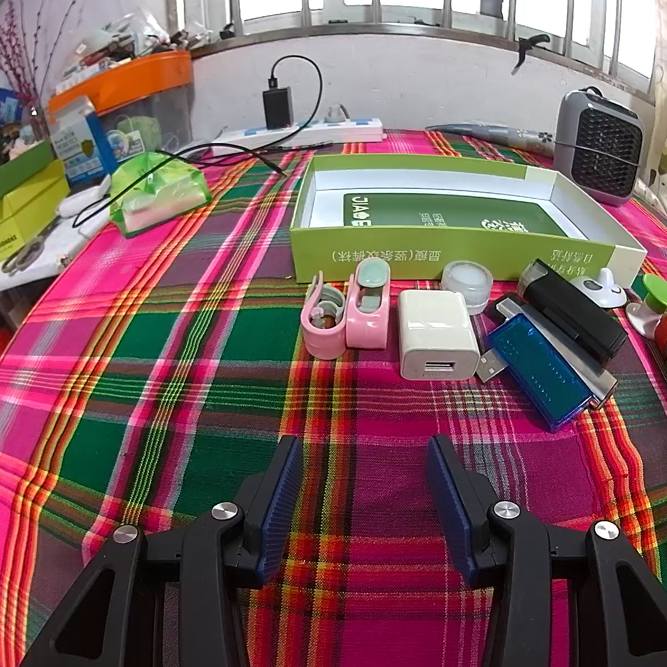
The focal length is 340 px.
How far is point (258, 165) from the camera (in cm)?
36.8
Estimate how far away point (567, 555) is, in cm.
6.1
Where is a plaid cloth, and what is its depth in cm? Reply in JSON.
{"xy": [157, 375], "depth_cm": 15.2}
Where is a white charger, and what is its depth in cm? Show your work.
Location: (437, 340)
Edges: (399, 336), (474, 333)
Apparent size = √((474 − 399)² + (336 − 333)²) = 75 px
Actual size ≈ 3.2 cm
Depth = focal length × actual size ÷ apparent size = 340 × 3.2 ÷ 75 = 14.5 cm
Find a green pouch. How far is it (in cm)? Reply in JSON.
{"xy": [175, 188], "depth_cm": 25.1}
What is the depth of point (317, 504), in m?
0.11
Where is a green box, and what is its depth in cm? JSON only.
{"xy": [589, 241], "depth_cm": 17.1}
